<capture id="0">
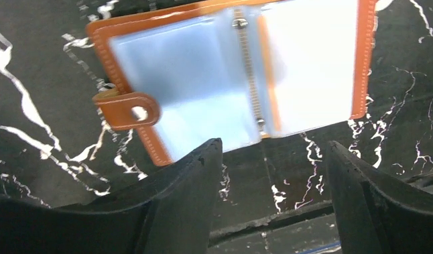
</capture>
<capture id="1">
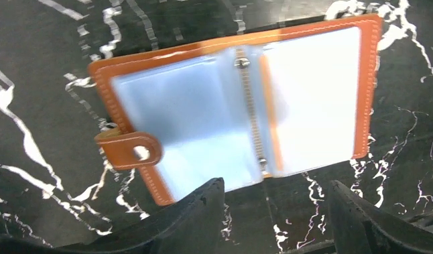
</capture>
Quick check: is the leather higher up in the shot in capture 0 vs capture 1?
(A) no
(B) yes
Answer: (B) yes
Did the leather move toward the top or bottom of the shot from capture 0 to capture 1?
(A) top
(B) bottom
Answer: (B) bottom
